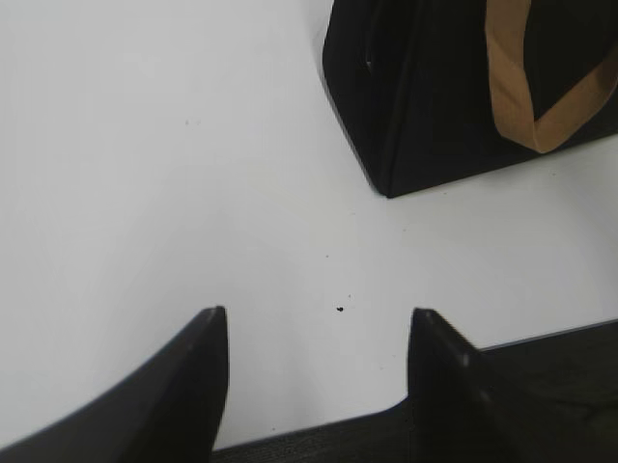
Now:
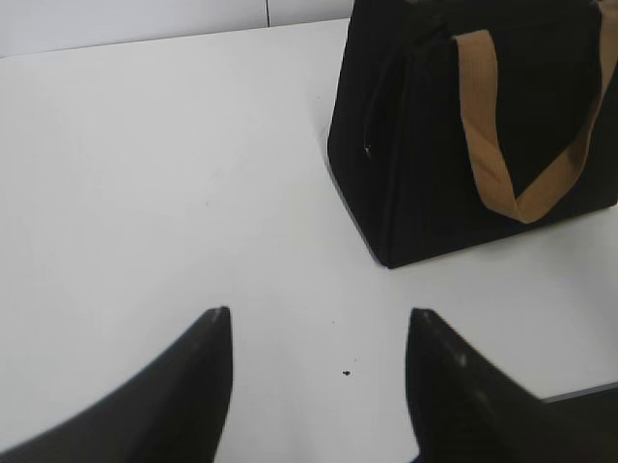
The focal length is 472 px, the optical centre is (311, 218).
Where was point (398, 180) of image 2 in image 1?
[404, 105]
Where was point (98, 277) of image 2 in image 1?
[72, 205]
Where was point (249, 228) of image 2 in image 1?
[236, 150]
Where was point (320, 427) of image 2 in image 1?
[312, 366]
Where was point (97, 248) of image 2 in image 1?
[68, 172]
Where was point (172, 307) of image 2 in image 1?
[154, 239]
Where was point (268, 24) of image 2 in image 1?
out of view
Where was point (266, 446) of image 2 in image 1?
[257, 384]
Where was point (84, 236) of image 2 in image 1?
[53, 158]
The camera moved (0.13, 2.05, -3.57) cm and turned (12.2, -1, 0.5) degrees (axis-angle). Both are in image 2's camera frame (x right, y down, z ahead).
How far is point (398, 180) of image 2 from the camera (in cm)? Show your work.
Match in image 1: (404, 105)
Lens distortion: small
Without the rotation = (404, 105) rotated by (-12.2, 1, -0.5) degrees = (409, 207)
Shift in y = 207 − 180 = 27 px
Pixels from centre = 207 − 218 = -11 px
Depth = (focal length × move down − pixels from centre × move ahead) / shift = (472 × 2.05 − (-11) × (-3.57)) / 27 = (967.6 − 39.27) / 27 = 928.33 / 27 = 34.4 cm
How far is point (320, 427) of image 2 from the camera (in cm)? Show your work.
Match in image 1: (312, 366)
Lens distortion: small
Without the rotation = (312, 366) rotated by (-12.2, 1, -0.5) degrees = (323, 486)
Shift in y = 486 − 427 = 59 px
Pixels from centre = 486 − 218 = 268 px
Depth = (focal length × move down − pixels from centre × move ahead) / shift = (472 × 2.05 − 268 × (-3.57)) / 59 = (967.6 − (-956.76)) / 59 = 1924.36 / 59 = 32.6 cm
